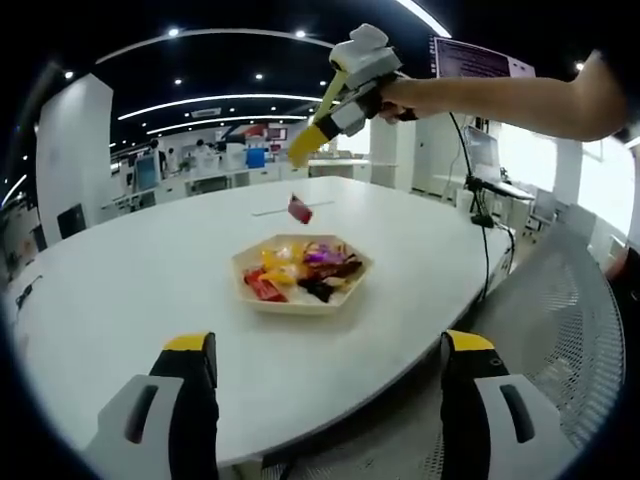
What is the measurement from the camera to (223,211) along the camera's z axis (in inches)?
25.87

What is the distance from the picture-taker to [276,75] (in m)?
3.244

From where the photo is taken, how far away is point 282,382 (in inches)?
6.35

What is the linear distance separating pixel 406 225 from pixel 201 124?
258.66 inches

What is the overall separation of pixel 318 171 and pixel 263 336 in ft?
10.937

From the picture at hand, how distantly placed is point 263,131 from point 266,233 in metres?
5.768

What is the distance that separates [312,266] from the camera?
0.308 m

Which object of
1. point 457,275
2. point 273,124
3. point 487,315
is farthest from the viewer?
point 273,124

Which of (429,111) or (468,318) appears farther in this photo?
(468,318)

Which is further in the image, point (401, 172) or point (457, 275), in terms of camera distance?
point (401, 172)

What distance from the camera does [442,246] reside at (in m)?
0.431

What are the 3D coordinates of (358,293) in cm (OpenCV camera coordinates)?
(4.3, 7.1, 28.9)

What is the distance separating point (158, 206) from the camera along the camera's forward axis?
31.83 inches

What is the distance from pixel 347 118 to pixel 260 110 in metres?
6.402

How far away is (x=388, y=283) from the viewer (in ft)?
1.020

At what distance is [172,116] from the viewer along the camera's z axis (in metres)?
3.977

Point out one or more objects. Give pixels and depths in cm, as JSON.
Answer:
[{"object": "tray", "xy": [300, 298], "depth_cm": 26.8}]

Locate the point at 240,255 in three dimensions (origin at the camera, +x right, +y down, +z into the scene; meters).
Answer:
(-0.140, 0.020, 0.318)
